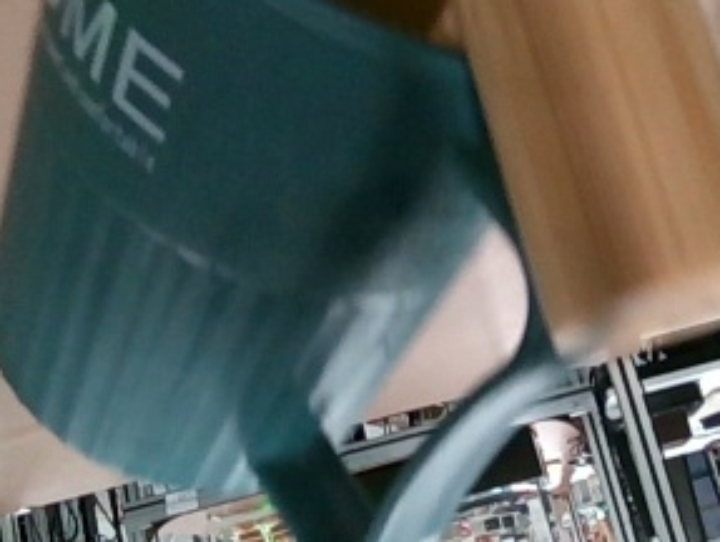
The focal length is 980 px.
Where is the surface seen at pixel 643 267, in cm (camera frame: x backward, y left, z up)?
(-8.6, -2.5, 0.0)

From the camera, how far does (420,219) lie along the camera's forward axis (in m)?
0.131

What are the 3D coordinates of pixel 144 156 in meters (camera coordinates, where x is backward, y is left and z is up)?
(-0.130, 0.028, 0.015)

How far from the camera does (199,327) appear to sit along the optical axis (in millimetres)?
143

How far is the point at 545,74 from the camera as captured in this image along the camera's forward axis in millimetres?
96

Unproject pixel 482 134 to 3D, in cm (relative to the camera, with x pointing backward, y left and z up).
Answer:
(-11.9, -1.5, 1.6)

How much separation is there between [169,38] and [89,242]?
3.6cm

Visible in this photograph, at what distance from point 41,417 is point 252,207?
2.59 inches

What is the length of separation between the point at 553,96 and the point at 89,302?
0.083 meters

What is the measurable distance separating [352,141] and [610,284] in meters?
0.045

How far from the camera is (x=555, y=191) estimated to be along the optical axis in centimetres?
9.3

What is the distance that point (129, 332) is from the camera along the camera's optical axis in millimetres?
147

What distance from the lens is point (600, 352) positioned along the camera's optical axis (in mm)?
96

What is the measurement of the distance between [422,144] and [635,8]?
0.117 ft

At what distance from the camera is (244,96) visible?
0.395 feet

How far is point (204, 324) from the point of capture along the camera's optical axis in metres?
0.142

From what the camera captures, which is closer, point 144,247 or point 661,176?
point 661,176

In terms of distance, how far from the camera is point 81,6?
12.7 centimetres

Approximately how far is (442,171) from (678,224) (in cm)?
4.4
